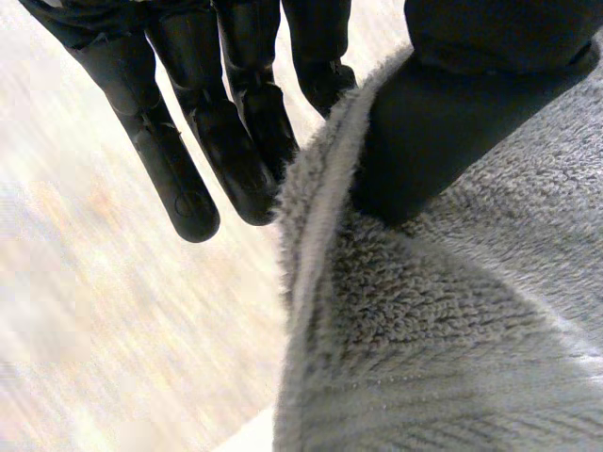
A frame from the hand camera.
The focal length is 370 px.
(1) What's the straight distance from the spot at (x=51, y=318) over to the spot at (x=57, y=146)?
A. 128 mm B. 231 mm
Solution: B.
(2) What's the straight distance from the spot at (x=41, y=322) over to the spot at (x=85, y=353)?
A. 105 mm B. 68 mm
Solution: B.
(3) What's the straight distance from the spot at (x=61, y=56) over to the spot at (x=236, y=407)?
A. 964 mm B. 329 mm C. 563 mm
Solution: C.
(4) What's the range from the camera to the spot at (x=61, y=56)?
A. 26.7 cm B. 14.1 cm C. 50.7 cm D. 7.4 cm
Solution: C.
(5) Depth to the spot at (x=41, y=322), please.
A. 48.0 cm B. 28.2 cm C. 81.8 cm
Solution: A.
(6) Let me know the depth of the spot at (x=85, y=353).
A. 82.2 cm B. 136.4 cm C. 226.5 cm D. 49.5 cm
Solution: D.
